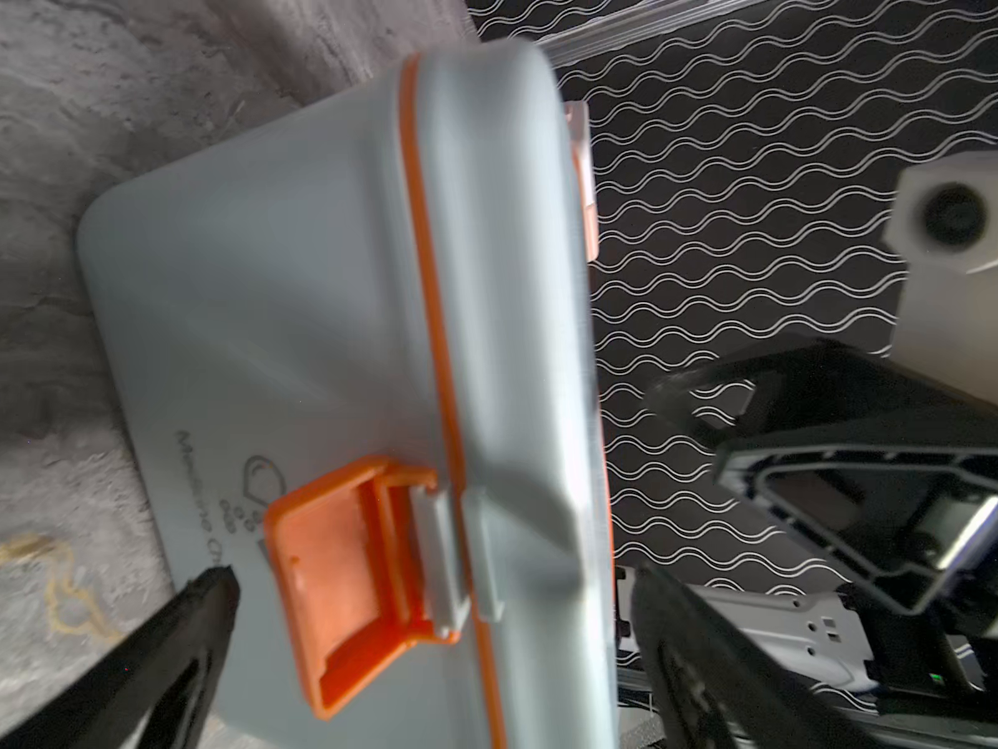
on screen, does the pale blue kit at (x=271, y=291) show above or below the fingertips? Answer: Above
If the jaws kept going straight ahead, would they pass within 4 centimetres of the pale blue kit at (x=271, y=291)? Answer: No
